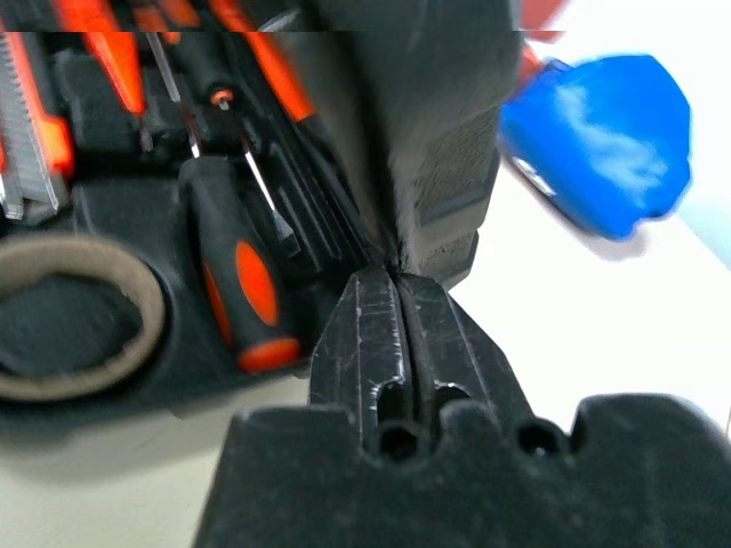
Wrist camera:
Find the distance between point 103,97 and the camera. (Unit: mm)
~161 mm
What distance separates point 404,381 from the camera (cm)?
~6 cm
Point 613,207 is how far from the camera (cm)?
~31 cm
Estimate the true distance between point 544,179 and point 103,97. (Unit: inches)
~11 in
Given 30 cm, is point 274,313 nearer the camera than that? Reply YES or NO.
YES
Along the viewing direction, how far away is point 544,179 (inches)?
~13 in
